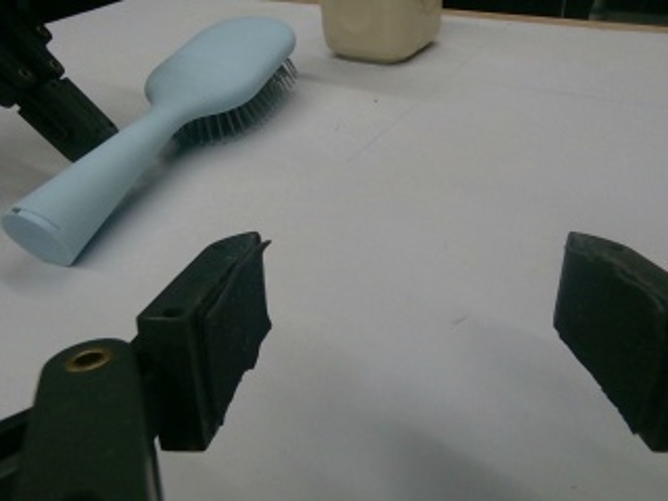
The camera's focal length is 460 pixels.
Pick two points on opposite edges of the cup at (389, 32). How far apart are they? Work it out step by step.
Actual size ≈ 9.0 cm
Edges: (324, 32), (437, 32)
Size in the image = 437 - 324 = 113 px
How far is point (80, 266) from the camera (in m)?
0.19
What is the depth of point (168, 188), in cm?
23.7
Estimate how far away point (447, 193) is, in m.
0.22
